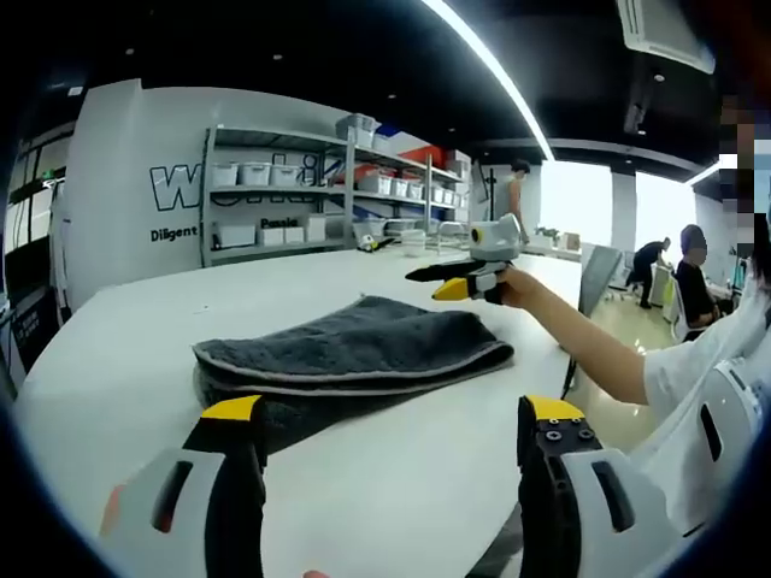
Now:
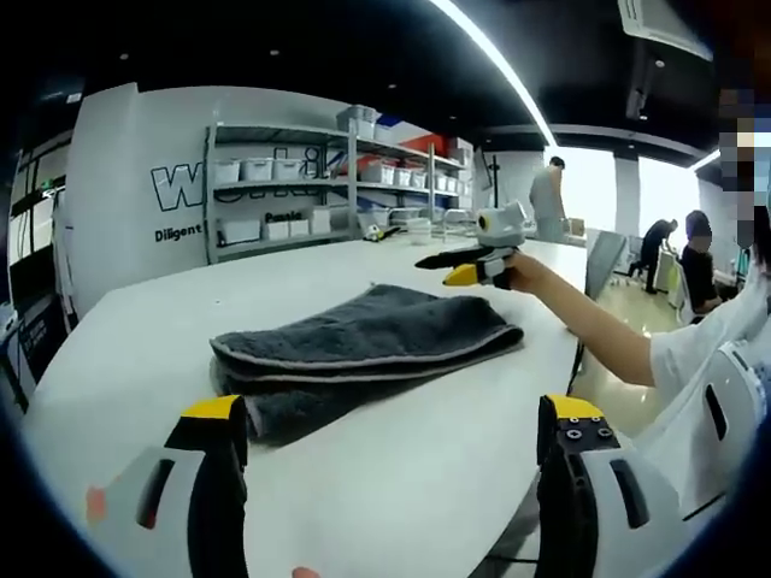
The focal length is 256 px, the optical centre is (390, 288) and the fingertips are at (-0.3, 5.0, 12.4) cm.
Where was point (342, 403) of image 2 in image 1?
[320, 418]
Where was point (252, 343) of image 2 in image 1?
[233, 352]
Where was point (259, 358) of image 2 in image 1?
[240, 367]
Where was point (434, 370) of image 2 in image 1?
[419, 386]
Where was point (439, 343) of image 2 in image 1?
[423, 360]
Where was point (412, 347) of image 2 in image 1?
[394, 363]
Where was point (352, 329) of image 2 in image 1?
[336, 341]
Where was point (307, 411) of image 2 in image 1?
[285, 423]
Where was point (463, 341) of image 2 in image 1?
[449, 358]
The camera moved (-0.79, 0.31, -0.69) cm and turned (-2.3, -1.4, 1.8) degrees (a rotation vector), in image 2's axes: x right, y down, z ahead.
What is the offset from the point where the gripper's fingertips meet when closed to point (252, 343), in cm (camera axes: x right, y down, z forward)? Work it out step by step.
Same point in image 1: (233, 352)
Lens distortion: too large to triangulate
Depth by eye: about 19.9 cm
Right of the camera: about -12.2 cm
Down from the camera: about 4.8 cm
Offset = (right, down, depth) - fingertips = (-12.2, 4.8, 19.9) - (-0.3, 5.0, 12.4) = (-11.9, -0.2, 7.5) cm
Between the fingers? no
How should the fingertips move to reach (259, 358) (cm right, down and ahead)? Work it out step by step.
Same point in image 1: (240, 367)
Lens distortion: too large to triangulate
Depth by eye: about 18.6 cm
Right of the camera: about -10.8 cm
Down from the camera: about 5.7 cm
Offset = (right, down, depth) - fingertips = (-10.8, 5.7, 18.6) - (-0.3, 5.0, 12.4) = (-10.5, 0.7, 6.2) cm
Between the fingers? no
